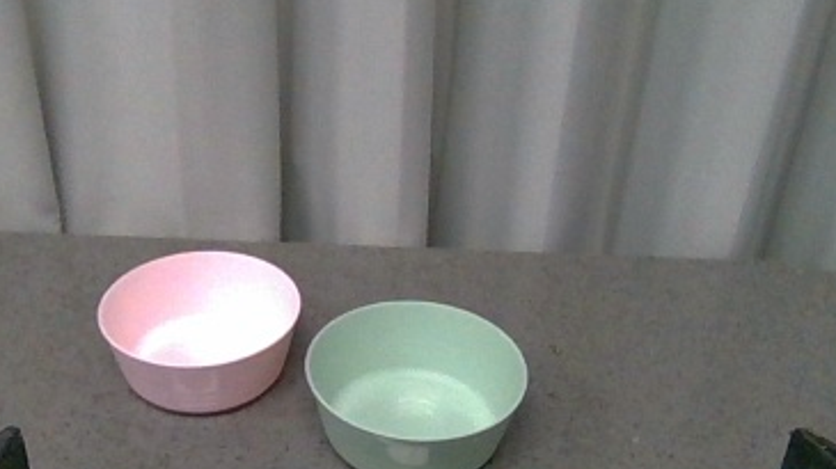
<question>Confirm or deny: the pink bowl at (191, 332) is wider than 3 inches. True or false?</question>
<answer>True.</answer>
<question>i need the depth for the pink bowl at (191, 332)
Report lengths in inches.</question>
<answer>23.3 inches.</answer>
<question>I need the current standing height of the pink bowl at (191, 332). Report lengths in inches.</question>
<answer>1.8 inches.</answer>
